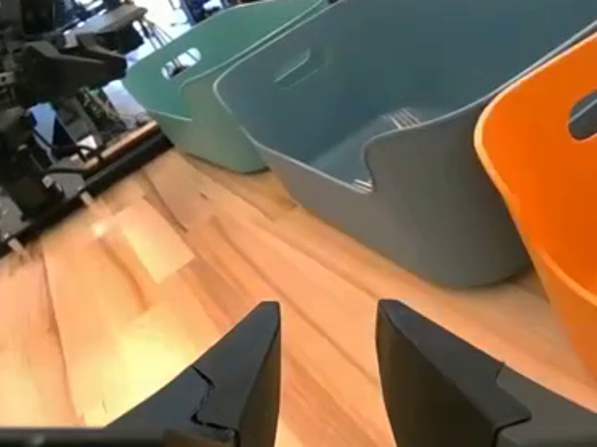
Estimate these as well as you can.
| point column 469, row 247 distance from lens | 10.8 in |
| point column 225, row 32-point column 385, row 218 closer to camera | point column 385, row 218 |
| nearer item, point column 527, row 88 vs point column 472, row 297 | point column 527, row 88 |
| point column 578, row 186 distance from viewpoint | 9.4 in |
| point column 333, row 300 z distance from camera | 13.5 in |
| dist point column 225, row 32 to point column 472, row 297 | 21.3 in |
